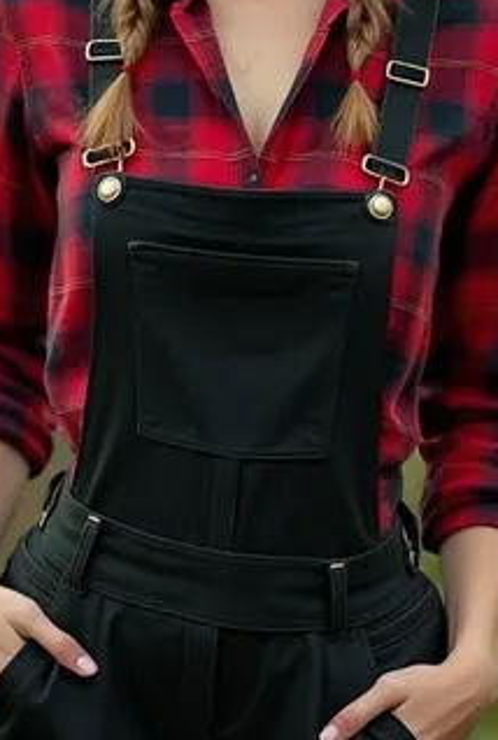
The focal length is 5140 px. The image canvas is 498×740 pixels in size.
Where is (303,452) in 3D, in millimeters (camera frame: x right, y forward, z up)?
(50, 4725, -76)

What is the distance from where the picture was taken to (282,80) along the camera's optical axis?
5.01 m

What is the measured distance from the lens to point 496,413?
17.5 ft

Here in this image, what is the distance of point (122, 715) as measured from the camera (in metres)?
4.82

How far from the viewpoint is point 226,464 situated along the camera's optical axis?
4725mm

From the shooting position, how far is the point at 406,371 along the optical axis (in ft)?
16.1

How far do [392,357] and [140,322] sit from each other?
27 cm

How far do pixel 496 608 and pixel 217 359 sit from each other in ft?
1.67

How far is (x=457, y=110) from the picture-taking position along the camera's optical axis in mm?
4970

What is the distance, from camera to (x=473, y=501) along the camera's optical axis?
206 inches

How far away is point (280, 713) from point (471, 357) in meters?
0.70

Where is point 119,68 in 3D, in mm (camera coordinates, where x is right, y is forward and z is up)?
(-127, 5050, 296)

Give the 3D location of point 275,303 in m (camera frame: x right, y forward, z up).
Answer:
(0.02, 4.73, 0.06)

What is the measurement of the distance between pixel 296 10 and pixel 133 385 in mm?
492

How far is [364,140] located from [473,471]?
1.83ft

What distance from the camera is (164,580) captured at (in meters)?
4.77

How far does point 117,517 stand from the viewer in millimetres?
4847

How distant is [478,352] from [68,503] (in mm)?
544
